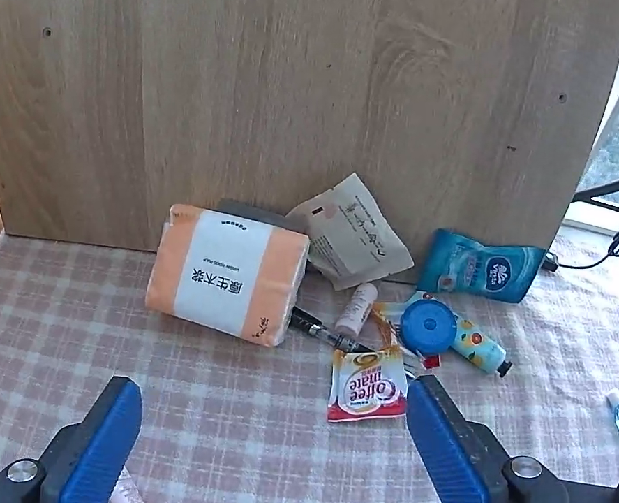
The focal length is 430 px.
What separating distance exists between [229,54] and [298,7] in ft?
0.195

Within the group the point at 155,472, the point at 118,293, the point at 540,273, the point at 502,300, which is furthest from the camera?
the point at 540,273

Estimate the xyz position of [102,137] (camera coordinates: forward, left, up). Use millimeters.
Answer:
(311, 166, 94)

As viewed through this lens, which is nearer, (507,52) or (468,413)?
(507,52)

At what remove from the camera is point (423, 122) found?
307 mm

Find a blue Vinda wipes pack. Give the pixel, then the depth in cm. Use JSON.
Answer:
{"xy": [483, 267], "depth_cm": 37.9}

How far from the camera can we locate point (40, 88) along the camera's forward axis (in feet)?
0.921

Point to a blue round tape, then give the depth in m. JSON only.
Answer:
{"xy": [428, 326], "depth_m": 0.347}

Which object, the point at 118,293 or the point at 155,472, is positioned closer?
the point at 155,472

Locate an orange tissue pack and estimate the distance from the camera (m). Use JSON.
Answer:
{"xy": [226, 273], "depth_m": 0.302}

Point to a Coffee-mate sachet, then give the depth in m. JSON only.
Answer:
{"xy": [366, 386], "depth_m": 0.317}

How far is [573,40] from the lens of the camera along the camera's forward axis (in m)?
0.260

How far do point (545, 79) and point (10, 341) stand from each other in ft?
1.605

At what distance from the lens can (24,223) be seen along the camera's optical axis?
357 mm

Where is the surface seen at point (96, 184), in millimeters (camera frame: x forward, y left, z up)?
(336, 183, 59)

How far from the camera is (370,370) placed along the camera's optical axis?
322mm

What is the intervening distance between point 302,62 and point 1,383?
34.2 cm

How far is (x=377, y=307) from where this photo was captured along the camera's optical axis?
1.197ft

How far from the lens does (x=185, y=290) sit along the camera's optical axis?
30.3cm

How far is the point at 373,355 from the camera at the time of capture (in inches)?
12.67

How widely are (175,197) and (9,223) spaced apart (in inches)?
7.53
